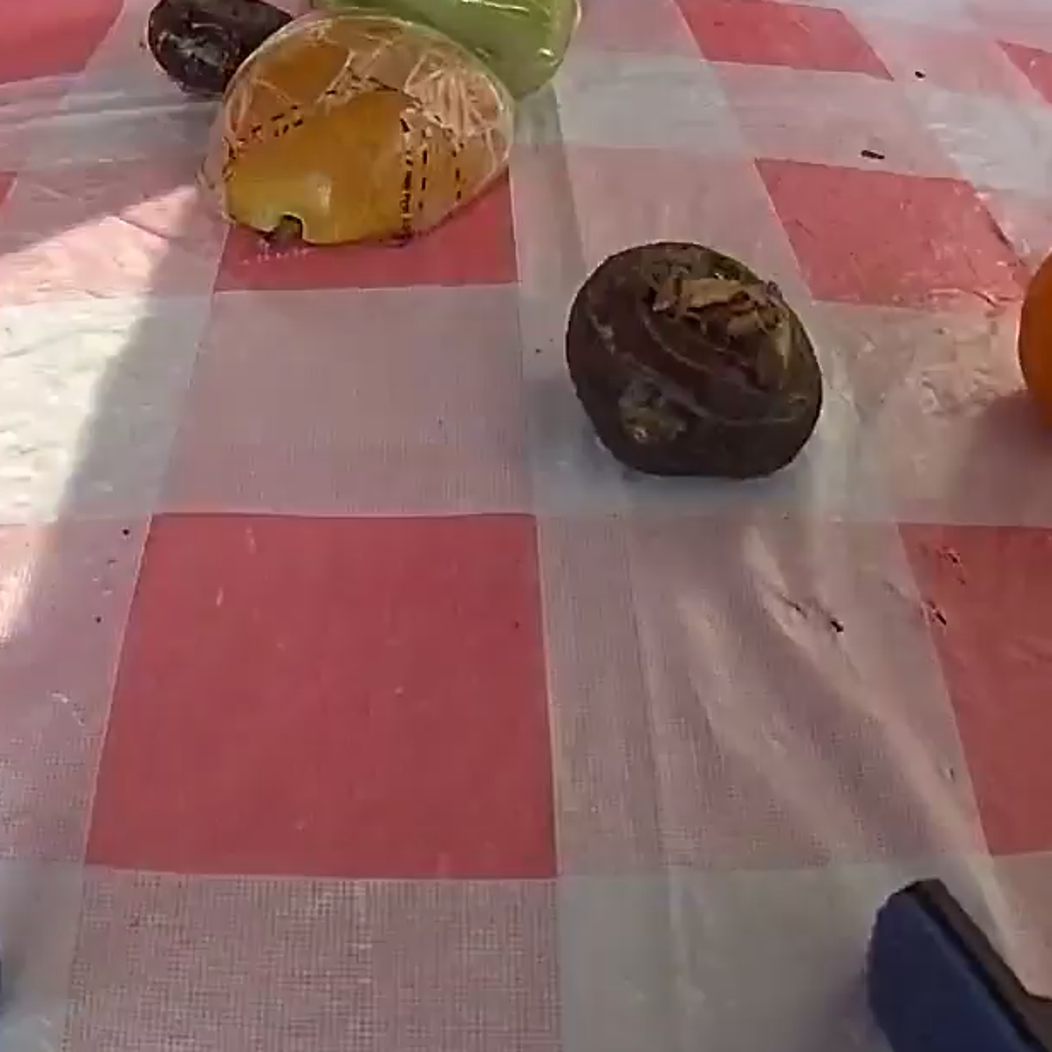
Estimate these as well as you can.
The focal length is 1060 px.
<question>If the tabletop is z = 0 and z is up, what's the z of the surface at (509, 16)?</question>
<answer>Its height is 2.8 cm.</answer>
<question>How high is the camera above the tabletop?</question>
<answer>The camera is at 11.5 cm.</answer>
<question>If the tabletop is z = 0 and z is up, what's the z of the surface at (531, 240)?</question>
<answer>Its height is 0.0 cm.</answer>
